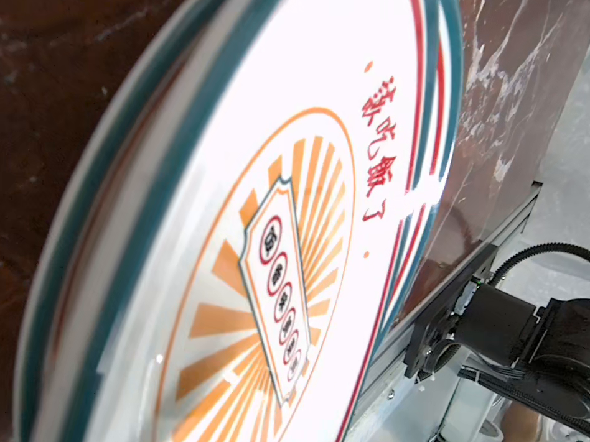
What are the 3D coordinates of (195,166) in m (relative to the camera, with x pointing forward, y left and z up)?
(0.061, 0.015, 0.007)

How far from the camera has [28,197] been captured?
77mm

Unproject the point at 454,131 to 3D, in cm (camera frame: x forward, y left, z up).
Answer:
(19.2, -6.4, 3.4)

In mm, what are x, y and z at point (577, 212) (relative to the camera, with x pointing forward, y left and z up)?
(686, -396, 9)

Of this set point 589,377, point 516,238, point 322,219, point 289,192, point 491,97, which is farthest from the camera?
point 516,238

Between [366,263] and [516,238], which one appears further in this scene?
[516,238]

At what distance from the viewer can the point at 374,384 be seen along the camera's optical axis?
0.352 m

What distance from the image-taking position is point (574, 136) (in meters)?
0.665

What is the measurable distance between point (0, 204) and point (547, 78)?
0.487m

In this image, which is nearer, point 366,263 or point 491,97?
point 366,263

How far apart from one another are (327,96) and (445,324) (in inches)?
14.50

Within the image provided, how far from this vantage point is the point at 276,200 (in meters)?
0.109

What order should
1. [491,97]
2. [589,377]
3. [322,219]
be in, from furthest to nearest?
[589,377] → [491,97] → [322,219]

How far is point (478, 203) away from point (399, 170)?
268mm

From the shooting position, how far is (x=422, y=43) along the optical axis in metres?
0.141

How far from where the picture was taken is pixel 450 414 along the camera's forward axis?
0.915m

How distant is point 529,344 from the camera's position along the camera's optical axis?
41.7 centimetres

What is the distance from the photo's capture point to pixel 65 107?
0.258 feet

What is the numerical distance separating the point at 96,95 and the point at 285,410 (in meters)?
0.125

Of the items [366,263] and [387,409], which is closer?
[366,263]

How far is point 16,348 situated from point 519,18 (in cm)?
33.5

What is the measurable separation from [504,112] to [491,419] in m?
0.743

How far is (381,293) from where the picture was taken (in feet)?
0.680
